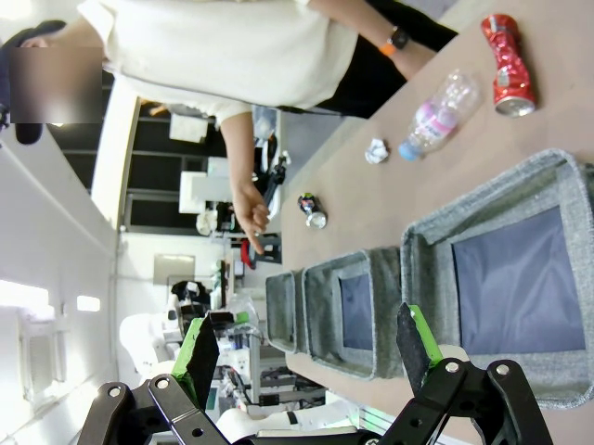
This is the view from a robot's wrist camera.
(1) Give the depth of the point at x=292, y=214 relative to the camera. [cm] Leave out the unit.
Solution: 114.5
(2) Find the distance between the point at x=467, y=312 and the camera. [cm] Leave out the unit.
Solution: 40.6
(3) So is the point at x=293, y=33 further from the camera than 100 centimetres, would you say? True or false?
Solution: False
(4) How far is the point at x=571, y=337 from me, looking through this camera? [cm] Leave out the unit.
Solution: 25.2
